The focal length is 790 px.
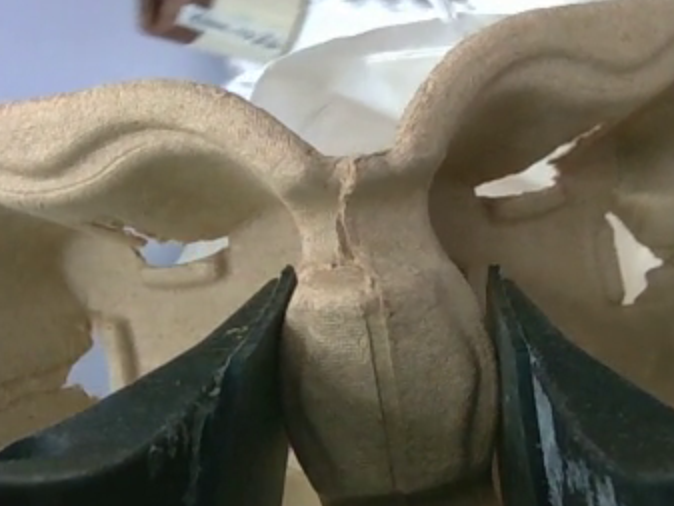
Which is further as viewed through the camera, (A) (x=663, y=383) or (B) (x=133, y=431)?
(A) (x=663, y=383)

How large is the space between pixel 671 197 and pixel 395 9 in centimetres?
49.6

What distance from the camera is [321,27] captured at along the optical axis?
27.66 inches

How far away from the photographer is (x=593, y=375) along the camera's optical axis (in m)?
0.094

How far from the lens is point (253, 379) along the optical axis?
10.6cm

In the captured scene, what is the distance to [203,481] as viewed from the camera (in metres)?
0.084

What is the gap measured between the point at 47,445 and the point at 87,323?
98 millimetres

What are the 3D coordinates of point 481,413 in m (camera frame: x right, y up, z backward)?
(0.022, -0.024, -0.119)

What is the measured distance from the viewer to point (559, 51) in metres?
0.119

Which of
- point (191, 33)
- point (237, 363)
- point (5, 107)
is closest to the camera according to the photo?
point (237, 363)

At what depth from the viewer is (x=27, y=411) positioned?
0.167 m

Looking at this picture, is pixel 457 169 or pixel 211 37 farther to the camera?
pixel 211 37

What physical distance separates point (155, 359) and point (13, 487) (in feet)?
0.415

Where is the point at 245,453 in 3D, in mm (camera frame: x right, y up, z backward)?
(-11, -25, -101)

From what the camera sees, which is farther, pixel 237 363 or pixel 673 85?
pixel 673 85

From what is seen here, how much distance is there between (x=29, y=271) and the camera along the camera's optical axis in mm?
165

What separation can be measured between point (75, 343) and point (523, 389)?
10.8 cm

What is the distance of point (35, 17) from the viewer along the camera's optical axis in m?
0.766

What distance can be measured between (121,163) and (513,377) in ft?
0.233

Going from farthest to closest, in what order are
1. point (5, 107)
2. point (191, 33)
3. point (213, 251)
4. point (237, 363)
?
point (191, 33), point (213, 251), point (5, 107), point (237, 363)

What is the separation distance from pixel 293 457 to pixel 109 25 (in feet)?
2.463

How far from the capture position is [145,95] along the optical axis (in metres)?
0.125

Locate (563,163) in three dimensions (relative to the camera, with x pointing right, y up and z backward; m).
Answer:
(0.047, 0.018, -0.157)
